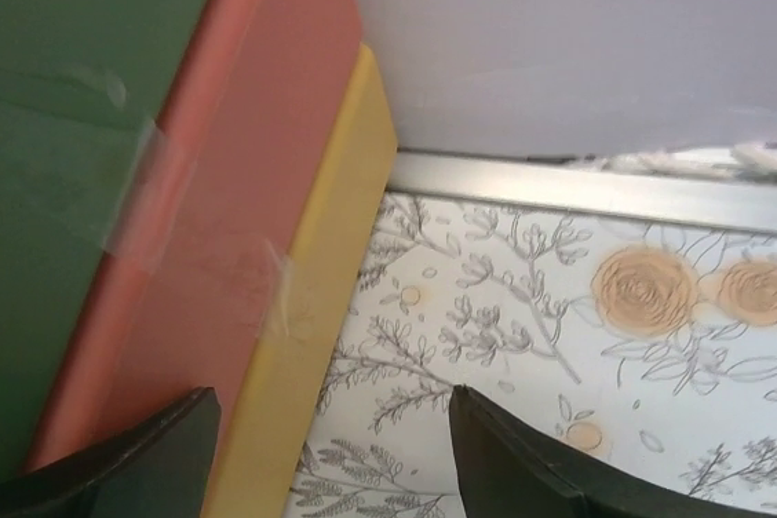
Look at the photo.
Operator: how far to the metal rail @ [584, 179] from the fingertips
No need to be exact.
Robot: about 0.18 metres
